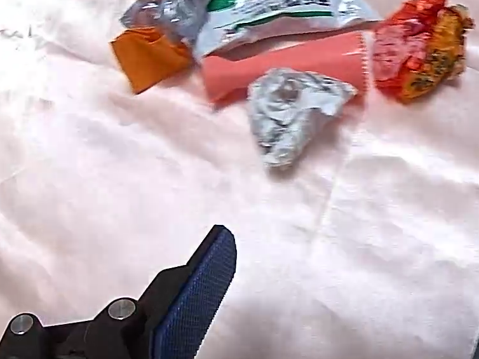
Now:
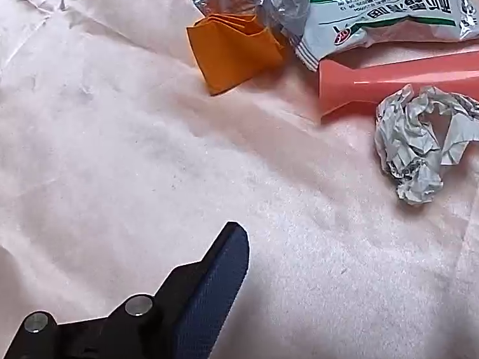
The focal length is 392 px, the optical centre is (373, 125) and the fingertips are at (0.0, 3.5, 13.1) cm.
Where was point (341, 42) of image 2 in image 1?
[226, 40]
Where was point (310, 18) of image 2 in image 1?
[206, 24]
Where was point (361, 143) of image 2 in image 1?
[245, 121]
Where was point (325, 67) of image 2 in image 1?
[209, 62]
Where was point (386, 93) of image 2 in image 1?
[256, 77]
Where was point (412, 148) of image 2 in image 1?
[274, 120]
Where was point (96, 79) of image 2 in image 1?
[53, 89]
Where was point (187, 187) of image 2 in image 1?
[115, 166]
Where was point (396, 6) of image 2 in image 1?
[277, 5]
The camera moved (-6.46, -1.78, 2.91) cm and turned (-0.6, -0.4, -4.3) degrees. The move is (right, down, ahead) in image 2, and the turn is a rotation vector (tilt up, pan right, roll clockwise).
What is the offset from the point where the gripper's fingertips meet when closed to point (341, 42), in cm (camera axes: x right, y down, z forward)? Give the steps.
Same point in image 1: (226, 40)
Lens distortion: too large to triangulate
Depth by eye ≈ 18.2 cm
Right of the camera = (x − centre x) × depth / focal length = (341 − 373) × 18.2 / 392 = -1.5 cm
Down from the camera = (y − centre y) × depth / focal length = (42 − 125) × 18.2 / 392 = -3.9 cm
From the fingertips = (right, down, depth) − fingertips = (-1.5, -3.9, 18.2) − (0.0, 3.5, 13.1) = (-1.5, -7.4, 5.1) cm
Would the fingertips close on that exact spot? no
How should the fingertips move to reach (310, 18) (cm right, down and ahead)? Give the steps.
Same point in image 1: (206, 24)
Lens distortion: too large to triangulate
Depth by eye ≈ 19.4 cm
Right of the camera ≈ -3.2 cm
Down from the camera ≈ -5.5 cm
From the fingertips = (right, down, depth) − fingertips = (-3.2, -5.5, 19.4) − (0.0, 3.5, 13.1) = (-3.2, -9.0, 6.3) cm
Would the fingertips close on that exact spot? no
